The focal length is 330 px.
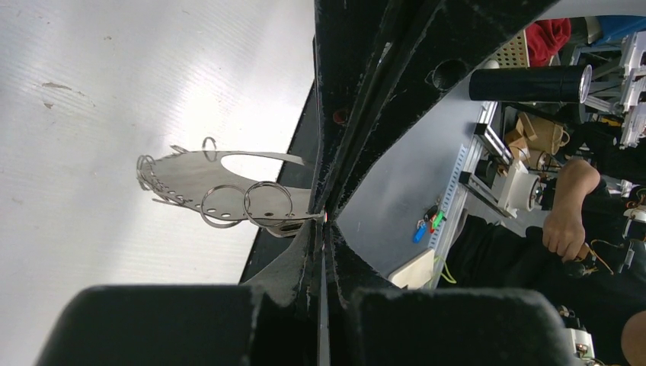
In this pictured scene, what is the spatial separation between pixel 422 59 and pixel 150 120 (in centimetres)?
29.7

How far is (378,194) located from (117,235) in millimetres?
398

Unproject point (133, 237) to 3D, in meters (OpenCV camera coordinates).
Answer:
(-0.190, 0.050, 0.321)

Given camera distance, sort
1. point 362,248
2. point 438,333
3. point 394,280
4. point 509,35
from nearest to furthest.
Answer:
1. point 438,333
2. point 509,35
3. point 362,248
4. point 394,280

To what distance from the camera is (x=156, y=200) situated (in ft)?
1.067

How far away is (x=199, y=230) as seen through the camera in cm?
36.7

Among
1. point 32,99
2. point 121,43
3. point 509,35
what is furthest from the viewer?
point 121,43

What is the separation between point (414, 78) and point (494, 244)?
3.502 ft

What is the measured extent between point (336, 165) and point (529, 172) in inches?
42.62

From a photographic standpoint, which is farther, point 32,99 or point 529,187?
point 529,187

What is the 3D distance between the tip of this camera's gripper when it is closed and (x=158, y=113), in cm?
24.4

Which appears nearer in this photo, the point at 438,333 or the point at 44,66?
the point at 438,333

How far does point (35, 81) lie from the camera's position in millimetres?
249

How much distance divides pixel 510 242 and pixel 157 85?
3.401 feet

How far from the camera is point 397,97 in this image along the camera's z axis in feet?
0.310

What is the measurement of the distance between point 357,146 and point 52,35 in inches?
11.00

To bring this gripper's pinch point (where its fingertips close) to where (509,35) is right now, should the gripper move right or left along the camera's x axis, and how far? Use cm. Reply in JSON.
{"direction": "right", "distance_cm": 4.2}

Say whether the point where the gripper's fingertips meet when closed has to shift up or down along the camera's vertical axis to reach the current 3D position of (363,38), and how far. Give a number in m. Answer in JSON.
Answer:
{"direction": "up", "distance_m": 0.056}

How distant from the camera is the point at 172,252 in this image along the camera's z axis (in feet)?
1.151

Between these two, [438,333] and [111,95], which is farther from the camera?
[111,95]

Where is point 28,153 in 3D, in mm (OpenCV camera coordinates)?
(-234, -25, 255)

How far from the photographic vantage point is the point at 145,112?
30.5 centimetres

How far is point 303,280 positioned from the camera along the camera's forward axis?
80 millimetres

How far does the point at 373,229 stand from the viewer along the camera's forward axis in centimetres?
59.6

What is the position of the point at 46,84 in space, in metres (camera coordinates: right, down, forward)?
(-0.218, -0.079, 0.253)

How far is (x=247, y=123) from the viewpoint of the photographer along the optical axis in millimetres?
379

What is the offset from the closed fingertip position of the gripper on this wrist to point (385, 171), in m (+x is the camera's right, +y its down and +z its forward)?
(0.103, -0.045, 0.436)
